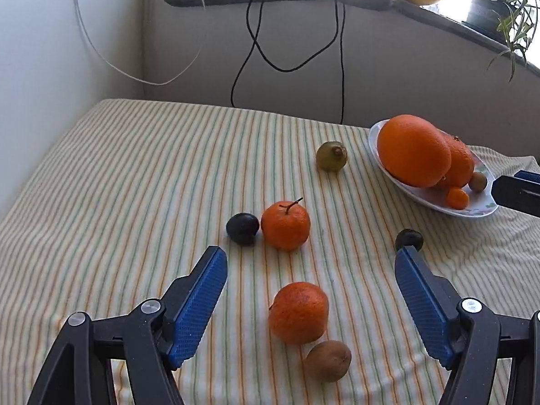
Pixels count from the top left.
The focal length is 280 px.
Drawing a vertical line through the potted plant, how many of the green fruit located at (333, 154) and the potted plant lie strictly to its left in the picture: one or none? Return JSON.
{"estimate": "one"}
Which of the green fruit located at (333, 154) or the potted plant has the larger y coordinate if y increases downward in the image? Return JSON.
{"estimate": "the green fruit"}
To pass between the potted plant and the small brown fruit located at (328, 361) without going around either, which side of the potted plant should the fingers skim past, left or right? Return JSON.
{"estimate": "left"}
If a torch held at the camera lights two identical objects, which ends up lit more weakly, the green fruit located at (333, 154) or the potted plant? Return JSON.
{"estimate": "the potted plant"}
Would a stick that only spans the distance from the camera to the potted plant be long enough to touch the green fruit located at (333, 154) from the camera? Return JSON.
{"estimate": "yes"}
